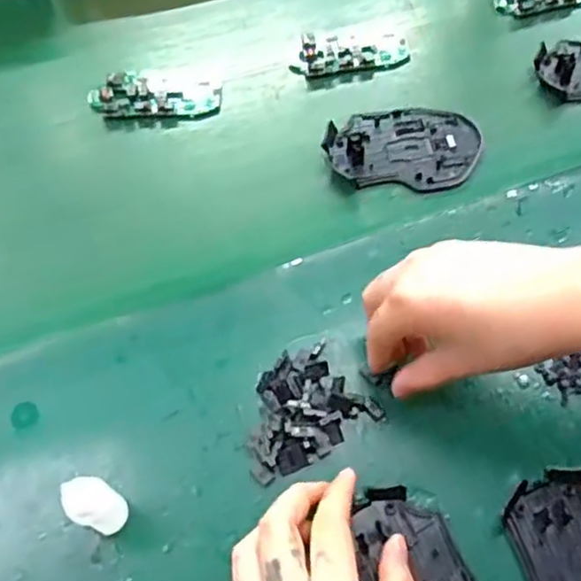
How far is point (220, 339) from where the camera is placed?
434 mm

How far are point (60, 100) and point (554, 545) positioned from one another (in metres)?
0.466

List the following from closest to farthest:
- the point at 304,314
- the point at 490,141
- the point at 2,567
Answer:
the point at 2,567 → the point at 304,314 → the point at 490,141

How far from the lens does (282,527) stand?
0.343 metres

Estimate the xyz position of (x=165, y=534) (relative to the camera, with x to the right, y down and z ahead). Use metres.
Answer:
(-0.068, 0.134, 0.391)

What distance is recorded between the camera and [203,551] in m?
0.387

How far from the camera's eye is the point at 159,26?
1.936 ft

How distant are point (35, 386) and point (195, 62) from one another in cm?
28.3

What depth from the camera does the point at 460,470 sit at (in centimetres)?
39.5

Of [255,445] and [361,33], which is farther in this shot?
[361,33]

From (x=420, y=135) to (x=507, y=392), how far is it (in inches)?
8.09

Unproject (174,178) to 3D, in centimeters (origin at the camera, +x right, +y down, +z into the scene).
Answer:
(-8.6, -8.4, 51.9)

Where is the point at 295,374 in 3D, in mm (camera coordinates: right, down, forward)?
(3, 50, 418)

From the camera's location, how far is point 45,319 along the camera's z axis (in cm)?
47.0

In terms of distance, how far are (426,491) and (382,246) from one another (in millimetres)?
161

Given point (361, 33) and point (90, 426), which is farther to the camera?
point (361, 33)

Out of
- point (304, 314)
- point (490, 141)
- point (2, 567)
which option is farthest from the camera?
point (490, 141)

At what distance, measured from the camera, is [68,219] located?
509 millimetres

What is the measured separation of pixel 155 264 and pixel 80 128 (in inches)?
5.16

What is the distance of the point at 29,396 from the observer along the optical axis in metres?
0.425

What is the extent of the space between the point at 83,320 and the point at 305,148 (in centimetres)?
19.5

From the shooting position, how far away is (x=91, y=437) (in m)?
0.416

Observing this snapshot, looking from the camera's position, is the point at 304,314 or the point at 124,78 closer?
the point at 304,314
